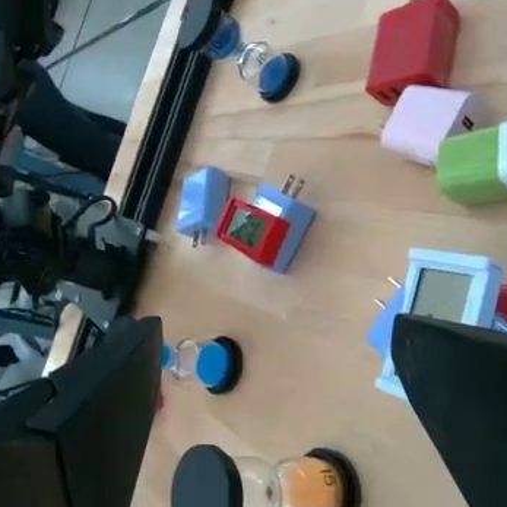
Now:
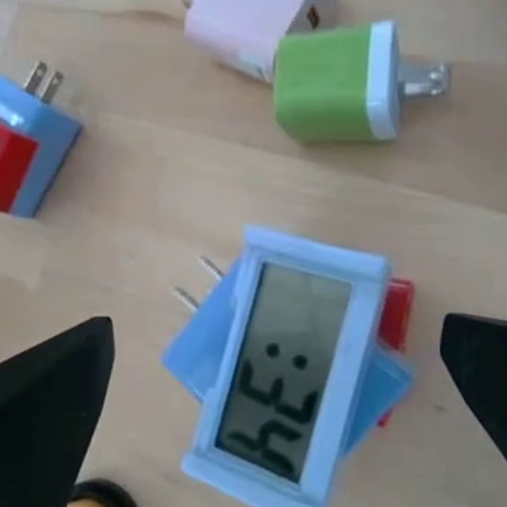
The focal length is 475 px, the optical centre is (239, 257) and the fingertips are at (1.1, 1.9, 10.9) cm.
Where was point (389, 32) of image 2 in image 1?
out of view
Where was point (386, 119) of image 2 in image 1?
out of view
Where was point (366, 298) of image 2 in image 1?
[479, 282]
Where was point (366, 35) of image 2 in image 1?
[495, 131]
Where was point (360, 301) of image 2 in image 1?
[476, 284]
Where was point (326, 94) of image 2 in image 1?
[471, 171]
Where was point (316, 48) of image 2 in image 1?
[463, 144]
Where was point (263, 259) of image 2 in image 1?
[420, 266]
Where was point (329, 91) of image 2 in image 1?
[473, 169]
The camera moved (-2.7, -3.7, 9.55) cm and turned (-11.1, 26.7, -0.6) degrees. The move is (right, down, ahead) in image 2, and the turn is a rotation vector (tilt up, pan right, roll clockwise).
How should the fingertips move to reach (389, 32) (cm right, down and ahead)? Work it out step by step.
Same point in image 1: out of view, so can't triangulate
Estimated depth ≈ 14.5 cm
Right of the camera = (x - centre x) · depth / focal length = (389 - 239) · 14.5 / 475 = 4.6 cm
Down from the camera = (y - centre y) · depth / focal length = (32 - 257) · 14.5 / 475 = -6.9 cm
From the fingertips = (right, down, depth) - fingertips = (4.6, -6.9, 14.5) - (1.1, 1.9, 10.9) = (3.5, -8.8, 3.6) cm
Would closing now pinch that exact spot? no
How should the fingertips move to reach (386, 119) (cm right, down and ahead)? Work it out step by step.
Same point in image 1: out of view, so can't triangulate
Estimated depth ≈ 15.2 cm
Right of the camera = (x - centre x) · depth / focal length = (386 - 239) · 15.2 / 475 = 4.7 cm
Down from the camera = (y - centre y) · depth / focal length = (119 - 257) · 15.2 / 475 = -4.4 cm
From the fingertips = (right, down, depth) - fingertips = (4.7, -4.4, 15.2) - (1.1, 1.9, 10.9) = (3.6, -6.3, 4.3) cm
Would closing now pinch that exact spot? no
